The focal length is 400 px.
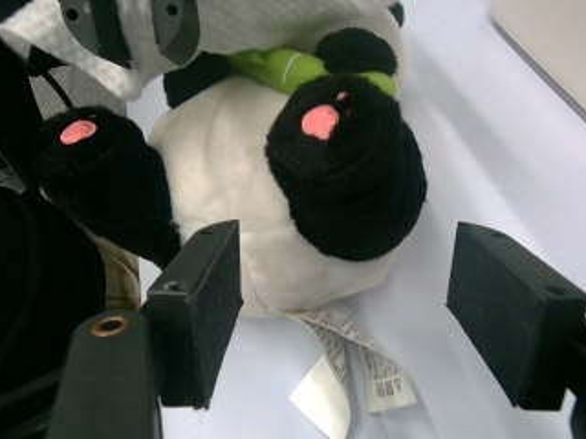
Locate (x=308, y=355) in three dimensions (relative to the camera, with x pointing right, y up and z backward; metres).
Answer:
(0.008, -0.072, -0.211)

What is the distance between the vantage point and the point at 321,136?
120 mm

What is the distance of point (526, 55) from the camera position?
0.313 m

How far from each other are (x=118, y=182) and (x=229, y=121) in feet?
0.167

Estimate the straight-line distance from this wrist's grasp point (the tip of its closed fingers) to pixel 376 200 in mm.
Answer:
24

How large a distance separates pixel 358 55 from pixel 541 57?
0.214 meters

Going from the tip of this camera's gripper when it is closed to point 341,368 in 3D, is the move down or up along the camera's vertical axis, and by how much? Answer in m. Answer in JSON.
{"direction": "down", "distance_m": 0.070}

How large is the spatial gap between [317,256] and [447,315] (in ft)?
0.307

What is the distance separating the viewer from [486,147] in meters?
0.270

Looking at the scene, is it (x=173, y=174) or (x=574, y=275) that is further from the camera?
(x=574, y=275)

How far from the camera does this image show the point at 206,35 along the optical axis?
0.162 meters

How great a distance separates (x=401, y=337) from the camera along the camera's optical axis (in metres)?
0.208

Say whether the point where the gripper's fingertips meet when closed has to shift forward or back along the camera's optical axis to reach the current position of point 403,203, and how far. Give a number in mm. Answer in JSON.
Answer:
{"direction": "forward", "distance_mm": 25}

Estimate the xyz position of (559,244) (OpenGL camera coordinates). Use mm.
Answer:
(154, -14, -222)

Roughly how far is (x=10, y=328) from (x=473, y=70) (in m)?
0.409

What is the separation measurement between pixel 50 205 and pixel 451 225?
384 millimetres

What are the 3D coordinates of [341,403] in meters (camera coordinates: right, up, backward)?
(0.024, -0.091, -0.195)

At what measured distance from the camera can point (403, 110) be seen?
0.993ft

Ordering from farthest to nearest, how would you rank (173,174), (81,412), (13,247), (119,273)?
(119,273) → (13,247) → (173,174) → (81,412)

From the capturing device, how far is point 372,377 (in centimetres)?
19.9

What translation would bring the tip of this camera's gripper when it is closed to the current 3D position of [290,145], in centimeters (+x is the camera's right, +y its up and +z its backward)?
(-1.4, 3.0, -1.4)

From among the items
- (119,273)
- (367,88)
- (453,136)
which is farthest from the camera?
(119,273)

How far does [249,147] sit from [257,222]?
0.100 ft

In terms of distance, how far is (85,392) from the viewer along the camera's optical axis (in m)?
0.052

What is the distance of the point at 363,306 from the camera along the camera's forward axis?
0.726ft

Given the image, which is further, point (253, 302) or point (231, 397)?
point (231, 397)

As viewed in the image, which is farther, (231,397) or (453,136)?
(453,136)
